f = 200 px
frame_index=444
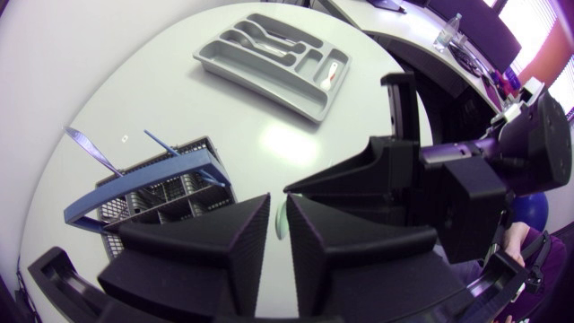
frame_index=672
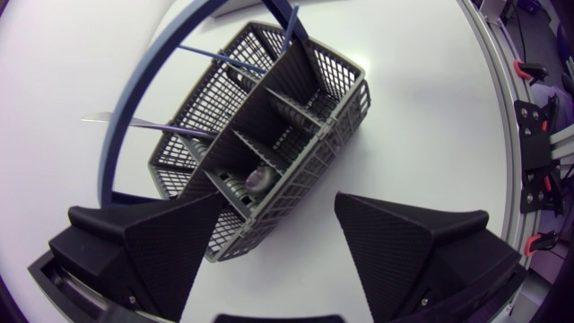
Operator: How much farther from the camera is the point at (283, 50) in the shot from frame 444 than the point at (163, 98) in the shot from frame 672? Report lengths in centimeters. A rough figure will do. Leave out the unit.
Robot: 14
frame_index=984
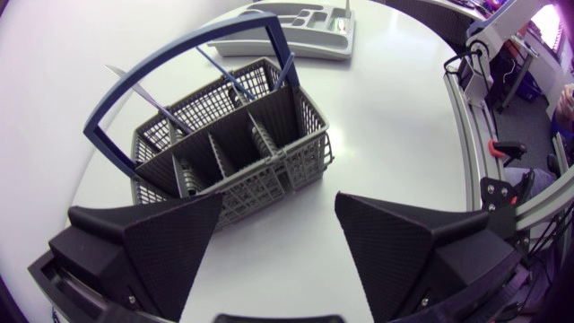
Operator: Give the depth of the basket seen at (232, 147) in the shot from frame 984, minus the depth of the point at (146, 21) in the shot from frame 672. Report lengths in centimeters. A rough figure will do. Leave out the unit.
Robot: -26
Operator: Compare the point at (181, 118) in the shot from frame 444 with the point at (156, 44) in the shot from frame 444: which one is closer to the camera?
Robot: point at (181, 118) in the shot from frame 444
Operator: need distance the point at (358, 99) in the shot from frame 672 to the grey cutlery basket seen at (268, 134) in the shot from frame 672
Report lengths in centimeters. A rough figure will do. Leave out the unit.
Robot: 12
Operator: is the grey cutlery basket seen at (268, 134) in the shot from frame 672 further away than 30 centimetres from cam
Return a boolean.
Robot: false
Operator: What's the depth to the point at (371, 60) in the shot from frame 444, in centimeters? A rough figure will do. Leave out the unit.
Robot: 60
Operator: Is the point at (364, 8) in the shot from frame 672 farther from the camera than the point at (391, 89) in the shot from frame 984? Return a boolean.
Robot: false
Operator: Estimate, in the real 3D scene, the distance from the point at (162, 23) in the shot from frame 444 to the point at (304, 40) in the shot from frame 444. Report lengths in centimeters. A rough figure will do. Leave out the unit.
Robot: 52
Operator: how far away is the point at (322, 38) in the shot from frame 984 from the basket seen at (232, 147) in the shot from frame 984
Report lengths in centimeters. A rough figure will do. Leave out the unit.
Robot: 36
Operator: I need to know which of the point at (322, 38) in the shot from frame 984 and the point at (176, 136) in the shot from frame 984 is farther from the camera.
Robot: point at (322, 38) in the shot from frame 984
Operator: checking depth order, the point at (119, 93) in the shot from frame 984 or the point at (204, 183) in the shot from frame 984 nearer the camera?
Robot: point at (119, 93) in the shot from frame 984
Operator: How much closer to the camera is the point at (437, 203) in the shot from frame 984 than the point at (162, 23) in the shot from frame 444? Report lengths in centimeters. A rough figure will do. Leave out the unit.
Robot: 33
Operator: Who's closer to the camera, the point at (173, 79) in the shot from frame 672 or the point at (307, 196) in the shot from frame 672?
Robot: point at (307, 196) in the shot from frame 672
